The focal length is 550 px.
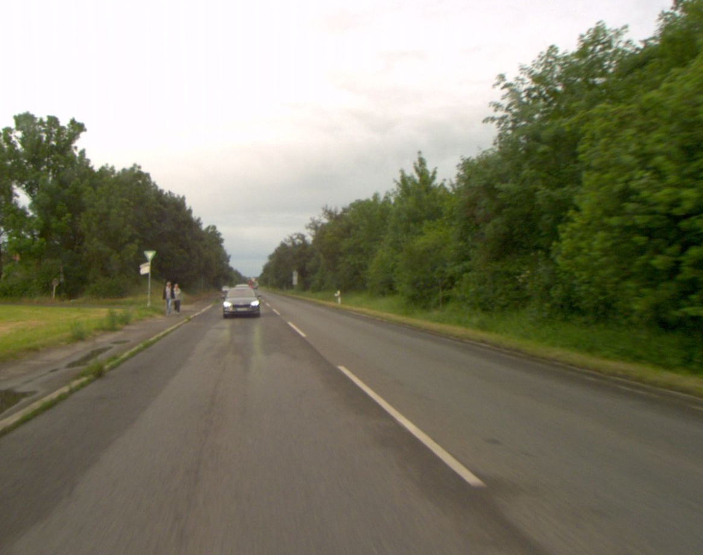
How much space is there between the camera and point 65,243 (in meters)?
44.1

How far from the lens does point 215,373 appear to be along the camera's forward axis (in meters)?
10.0

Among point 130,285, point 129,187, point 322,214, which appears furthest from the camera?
point 322,214

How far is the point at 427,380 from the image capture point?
9.88 m

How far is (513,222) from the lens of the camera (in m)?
20.2

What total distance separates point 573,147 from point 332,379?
1390 cm

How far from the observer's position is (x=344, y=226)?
53169mm

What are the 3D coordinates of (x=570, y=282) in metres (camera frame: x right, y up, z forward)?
(6.08, -0.16, 17.59)

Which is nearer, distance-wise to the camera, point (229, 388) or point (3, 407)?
point (3, 407)

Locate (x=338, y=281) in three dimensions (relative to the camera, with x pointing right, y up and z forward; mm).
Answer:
(-1906, -359, 55507)

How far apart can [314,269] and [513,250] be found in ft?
192

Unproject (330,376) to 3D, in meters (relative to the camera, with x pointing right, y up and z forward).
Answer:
(-0.49, -1.76, 9.85)

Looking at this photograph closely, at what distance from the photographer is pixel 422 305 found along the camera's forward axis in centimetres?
3074

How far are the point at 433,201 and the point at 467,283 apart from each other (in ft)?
48.1

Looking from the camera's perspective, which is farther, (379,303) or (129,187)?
(129,187)

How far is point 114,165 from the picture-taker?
56.7 metres

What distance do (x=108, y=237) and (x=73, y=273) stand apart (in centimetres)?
444

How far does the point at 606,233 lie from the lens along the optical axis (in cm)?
1216

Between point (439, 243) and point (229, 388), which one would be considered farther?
point (439, 243)

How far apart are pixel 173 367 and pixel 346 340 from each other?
636 centimetres

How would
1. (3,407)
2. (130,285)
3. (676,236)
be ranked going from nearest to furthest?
(3,407) < (676,236) < (130,285)

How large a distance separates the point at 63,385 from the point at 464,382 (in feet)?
22.4

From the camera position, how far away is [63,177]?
4239cm
